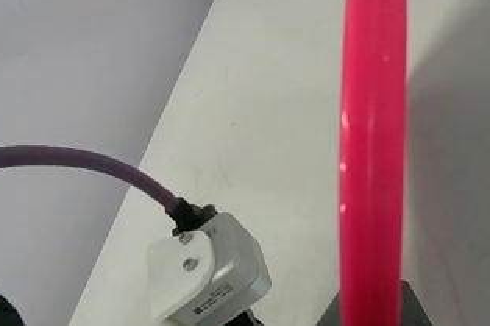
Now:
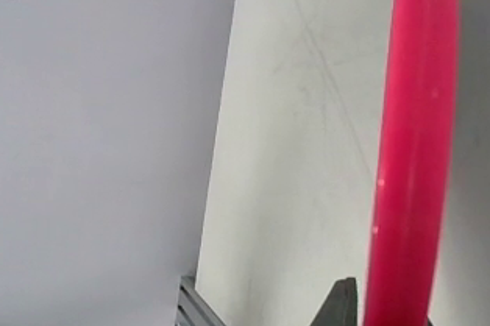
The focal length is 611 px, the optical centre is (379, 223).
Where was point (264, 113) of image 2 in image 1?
[144, 262]
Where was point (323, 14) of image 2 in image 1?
[216, 196]
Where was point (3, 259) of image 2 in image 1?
out of view
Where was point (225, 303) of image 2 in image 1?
out of view
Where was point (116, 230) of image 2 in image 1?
out of view
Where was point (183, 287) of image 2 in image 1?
out of view
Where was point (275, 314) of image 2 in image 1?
out of view
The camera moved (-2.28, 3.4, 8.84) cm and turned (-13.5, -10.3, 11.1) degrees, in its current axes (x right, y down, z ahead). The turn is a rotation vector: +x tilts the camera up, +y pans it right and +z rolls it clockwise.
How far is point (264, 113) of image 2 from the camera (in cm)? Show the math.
Match in image 1: (144, 262)
Lens distortion: small
Without the rotation = (144, 262) rotated by (13.5, 10.3, -11.1) degrees = (260, 152)
Shift in y = 152 − 113 = 39 px
Pixels from centre = 152 − 223 = -71 px
Depth = (focal length × move down − pixels from centre × move ahead) ÷ shift = (611 × 3.4 − (-71) × 8.84) ÷ 39 = (2077.4 − (-627.64)) ÷ 39 = 2705.04 ÷ 39 = 69.4 cm
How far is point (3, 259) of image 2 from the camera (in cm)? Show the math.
Match in image 1: out of view, so can't triangulate
Depth ≈ 77.8 cm
